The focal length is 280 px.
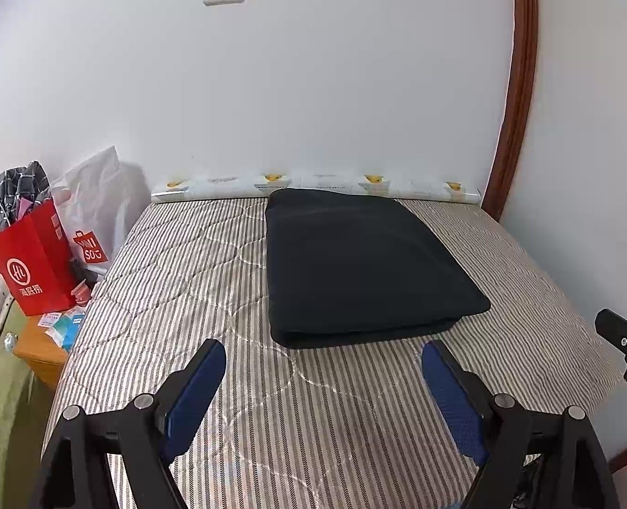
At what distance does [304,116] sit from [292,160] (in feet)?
0.370

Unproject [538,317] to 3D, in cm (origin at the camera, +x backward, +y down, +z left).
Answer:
(-37.2, 10.6, -39.3)

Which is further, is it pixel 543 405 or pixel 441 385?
pixel 543 405

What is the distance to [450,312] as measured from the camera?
31.6cm

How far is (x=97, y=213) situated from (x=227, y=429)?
573mm

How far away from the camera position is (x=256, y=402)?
260 millimetres

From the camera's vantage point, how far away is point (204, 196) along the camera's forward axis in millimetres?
625

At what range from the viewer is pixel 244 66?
0.520 m

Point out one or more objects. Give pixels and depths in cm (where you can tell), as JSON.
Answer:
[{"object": "striped table cover", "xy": [181, 278], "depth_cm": 41.5}, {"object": "white plastic bag", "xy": [98, 205], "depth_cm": 51.2}, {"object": "red paper bag", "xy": [33, 260]}, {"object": "black garment", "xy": [365, 269], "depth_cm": 35.5}]

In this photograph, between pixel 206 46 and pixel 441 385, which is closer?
pixel 441 385

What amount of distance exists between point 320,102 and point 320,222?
1.129 ft

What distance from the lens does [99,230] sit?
0.528m

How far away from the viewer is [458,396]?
7.4cm

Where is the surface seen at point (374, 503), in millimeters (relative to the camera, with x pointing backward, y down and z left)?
(-173, 219, -51)

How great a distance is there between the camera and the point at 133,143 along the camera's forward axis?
1.851ft

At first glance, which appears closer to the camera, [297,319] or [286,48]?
[297,319]

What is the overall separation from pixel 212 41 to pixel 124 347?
62.1 centimetres

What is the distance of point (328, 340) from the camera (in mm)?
319
